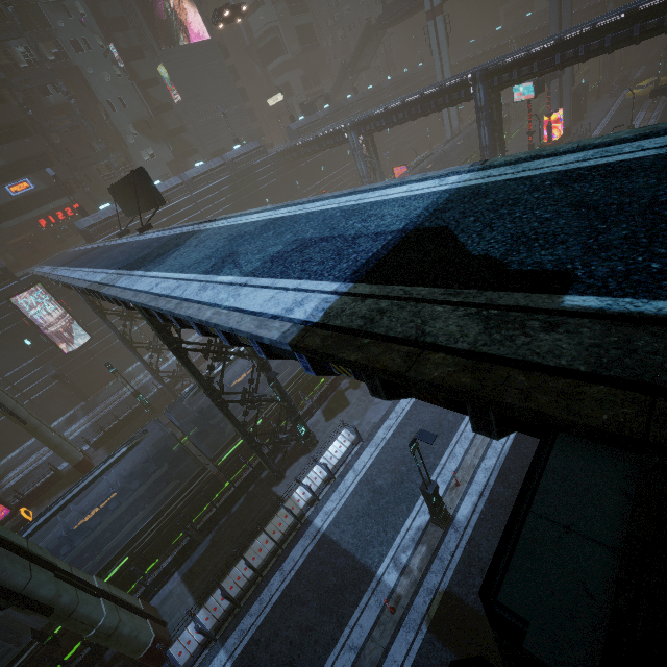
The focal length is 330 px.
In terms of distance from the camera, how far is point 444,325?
8.71 feet

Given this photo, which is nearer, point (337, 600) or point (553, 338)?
point (553, 338)

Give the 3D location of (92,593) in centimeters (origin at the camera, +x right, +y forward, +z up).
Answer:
(-820, 1133, -883)

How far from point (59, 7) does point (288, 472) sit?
55051 mm

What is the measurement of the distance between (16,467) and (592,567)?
3949cm

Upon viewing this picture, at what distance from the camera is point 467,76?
86.0 ft

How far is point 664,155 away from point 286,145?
48231 mm

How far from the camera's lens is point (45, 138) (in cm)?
3606

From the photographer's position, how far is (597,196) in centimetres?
338

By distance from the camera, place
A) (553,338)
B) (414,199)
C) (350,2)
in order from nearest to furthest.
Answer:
(553,338) < (414,199) < (350,2)

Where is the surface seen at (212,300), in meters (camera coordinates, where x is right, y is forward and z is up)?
(-1.93, 5.29, 0.52)

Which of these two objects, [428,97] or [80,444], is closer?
[80,444]

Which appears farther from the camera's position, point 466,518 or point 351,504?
point 351,504

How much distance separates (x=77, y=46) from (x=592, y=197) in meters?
57.2

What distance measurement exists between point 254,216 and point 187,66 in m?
51.3

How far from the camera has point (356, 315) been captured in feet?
10.8

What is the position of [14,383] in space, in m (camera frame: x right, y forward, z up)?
(-28.27, 29.52, -4.38)

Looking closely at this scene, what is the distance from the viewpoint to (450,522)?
41.6ft

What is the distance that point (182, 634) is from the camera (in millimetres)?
12297

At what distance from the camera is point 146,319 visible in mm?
11727

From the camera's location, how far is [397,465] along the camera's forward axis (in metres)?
15.3

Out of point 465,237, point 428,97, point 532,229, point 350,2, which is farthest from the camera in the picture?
point 350,2

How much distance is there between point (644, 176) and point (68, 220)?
52.2m
